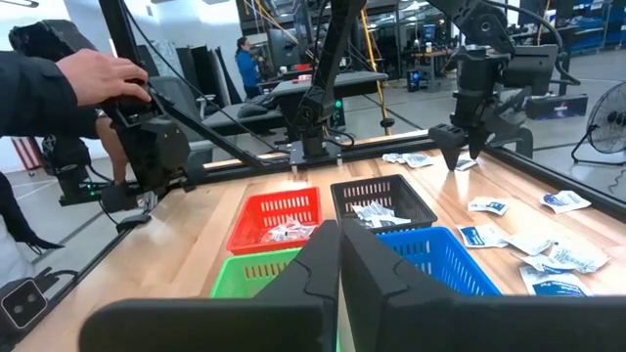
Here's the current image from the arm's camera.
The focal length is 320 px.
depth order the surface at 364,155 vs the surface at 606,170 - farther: The surface at 606,170.
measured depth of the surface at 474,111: 54.6 centimetres.
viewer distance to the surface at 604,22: 383.7 centimetres.
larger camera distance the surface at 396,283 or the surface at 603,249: The surface at 603,249.
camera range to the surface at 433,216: 36.9 centimetres.
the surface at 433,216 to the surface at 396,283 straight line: 33.1 centimetres.
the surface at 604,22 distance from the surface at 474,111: 497.9 centimetres.
